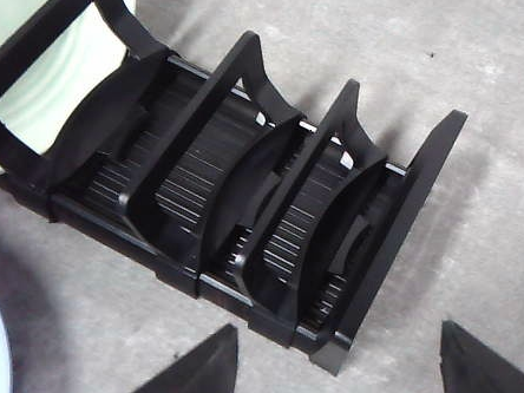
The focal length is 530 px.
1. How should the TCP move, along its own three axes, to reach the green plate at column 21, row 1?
Left by 19.0 centimetres, up by 7.5 centimetres and forward by 23.9 centimetres
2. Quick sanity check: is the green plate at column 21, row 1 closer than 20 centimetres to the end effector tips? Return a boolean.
False
